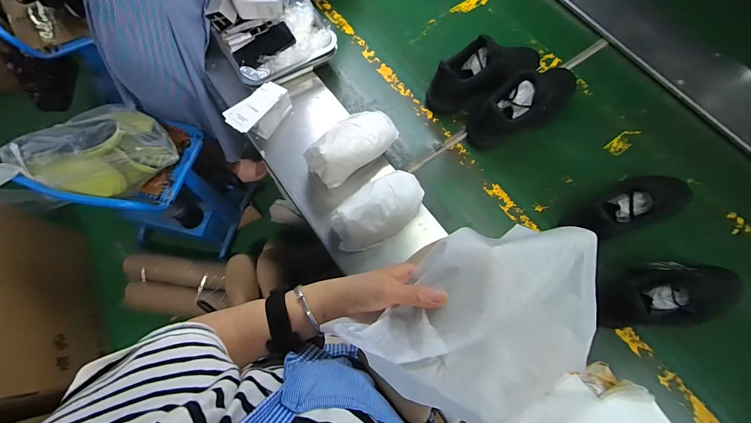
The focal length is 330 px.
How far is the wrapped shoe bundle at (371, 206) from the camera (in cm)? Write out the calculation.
Edge pixels: (335, 233), (422, 188)
Physical size ≈ 20.7 cm
Size in the image = √((422 - 335)² + (233 - 188)²) = 98 px
Depth = focal length · physical size / size in the image = 330 · 20.7 / 98 = 69.7 cm
